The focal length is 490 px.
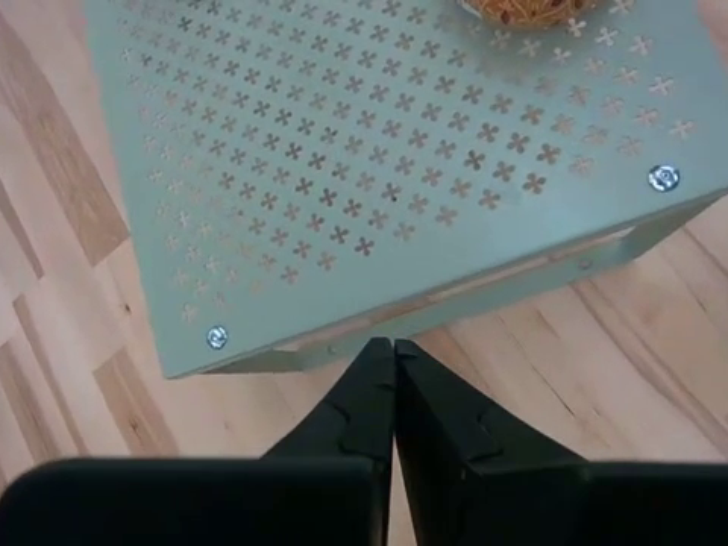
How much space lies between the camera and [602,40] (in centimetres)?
17.1

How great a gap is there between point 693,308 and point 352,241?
0.225m

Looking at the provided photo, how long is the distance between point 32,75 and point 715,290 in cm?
57.4

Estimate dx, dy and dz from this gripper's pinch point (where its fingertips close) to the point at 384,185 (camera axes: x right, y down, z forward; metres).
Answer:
(0.001, -0.052, 0.077)

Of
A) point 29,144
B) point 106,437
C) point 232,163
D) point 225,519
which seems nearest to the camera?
point 225,519

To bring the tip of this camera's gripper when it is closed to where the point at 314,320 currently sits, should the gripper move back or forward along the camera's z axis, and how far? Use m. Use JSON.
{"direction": "forward", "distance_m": 0.077}

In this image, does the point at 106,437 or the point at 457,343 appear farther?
the point at 106,437

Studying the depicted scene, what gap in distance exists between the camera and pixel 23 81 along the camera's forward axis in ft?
1.476

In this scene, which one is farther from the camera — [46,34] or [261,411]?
[46,34]

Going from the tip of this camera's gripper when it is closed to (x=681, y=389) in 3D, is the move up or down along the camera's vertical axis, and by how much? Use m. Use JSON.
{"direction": "down", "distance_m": 0.048}

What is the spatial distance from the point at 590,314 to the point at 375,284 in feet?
0.598

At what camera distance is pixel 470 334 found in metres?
0.320

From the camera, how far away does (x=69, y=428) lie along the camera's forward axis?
1.286ft

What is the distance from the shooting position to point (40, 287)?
16.41 inches

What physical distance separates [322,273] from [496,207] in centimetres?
6.8

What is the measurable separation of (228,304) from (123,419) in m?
0.250

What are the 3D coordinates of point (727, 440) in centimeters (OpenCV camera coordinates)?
(20.3, 9.4, 27.8)

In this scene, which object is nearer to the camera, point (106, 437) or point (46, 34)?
point (106, 437)

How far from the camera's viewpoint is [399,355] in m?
0.095

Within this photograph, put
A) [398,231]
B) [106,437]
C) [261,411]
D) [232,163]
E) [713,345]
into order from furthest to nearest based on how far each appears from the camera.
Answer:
1. [106,437]
2. [261,411]
3. [713,345]
4. [232,163]
5. [398,231]

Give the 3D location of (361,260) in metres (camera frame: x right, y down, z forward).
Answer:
(-0.001, -0.005, 0.185)

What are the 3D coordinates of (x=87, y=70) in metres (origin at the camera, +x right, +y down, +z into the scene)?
(-0.250, -0.182, 0.431)

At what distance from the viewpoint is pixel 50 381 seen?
402 millimetres

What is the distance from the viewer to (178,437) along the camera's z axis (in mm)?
365

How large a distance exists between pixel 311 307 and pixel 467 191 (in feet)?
0.236

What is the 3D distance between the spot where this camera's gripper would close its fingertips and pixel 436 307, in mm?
221

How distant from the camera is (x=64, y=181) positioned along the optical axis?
1.386ft
